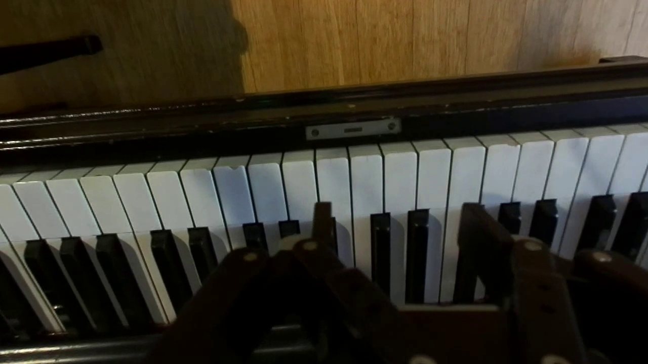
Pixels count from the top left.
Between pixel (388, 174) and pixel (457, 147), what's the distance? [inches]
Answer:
2.0
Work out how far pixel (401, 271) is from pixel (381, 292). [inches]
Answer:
8.8
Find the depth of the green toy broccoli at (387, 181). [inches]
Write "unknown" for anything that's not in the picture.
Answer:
unknown
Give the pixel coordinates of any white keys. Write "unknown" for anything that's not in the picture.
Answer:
(366, 177)
